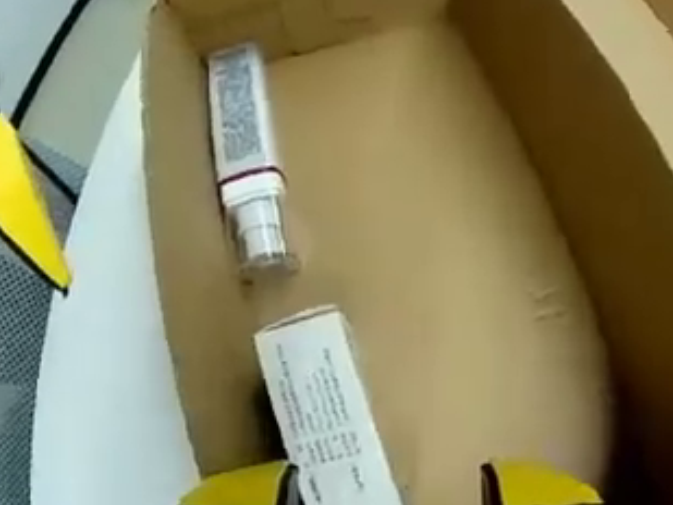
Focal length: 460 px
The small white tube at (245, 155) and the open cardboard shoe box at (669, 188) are 17 cm apart.
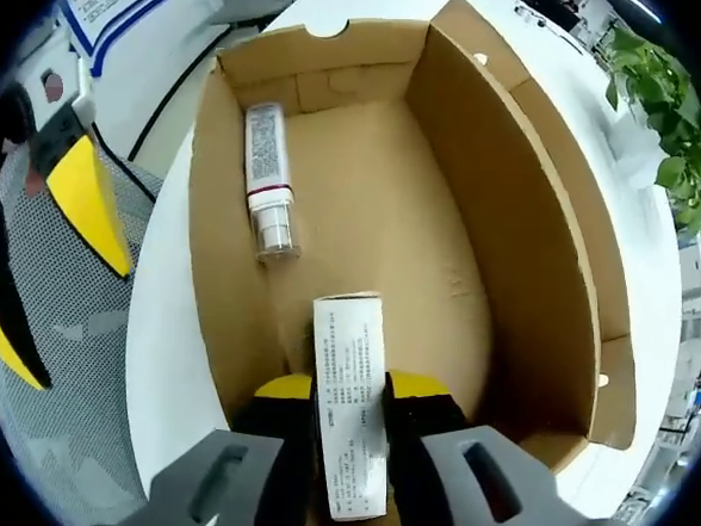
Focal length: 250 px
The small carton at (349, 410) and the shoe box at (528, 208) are 13 cm apart.
